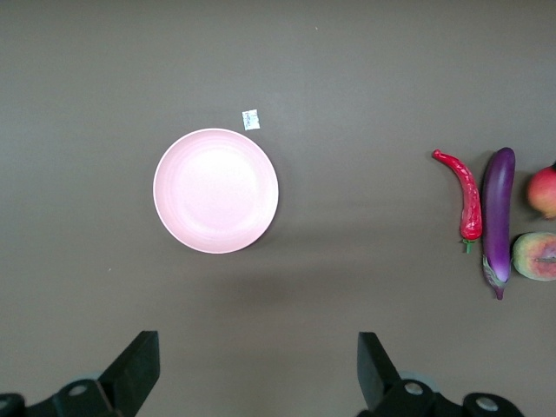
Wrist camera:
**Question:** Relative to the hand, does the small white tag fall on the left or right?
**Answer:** Pretty sure it's left.

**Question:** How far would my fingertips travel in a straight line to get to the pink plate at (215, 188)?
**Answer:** Looks like 406mm.

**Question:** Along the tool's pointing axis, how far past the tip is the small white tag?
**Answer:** Close to 391mm.

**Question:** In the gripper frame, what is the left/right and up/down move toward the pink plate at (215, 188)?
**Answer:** Move 97mm left and 66mm up.

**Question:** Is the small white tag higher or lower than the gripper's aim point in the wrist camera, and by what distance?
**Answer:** 181mm up.

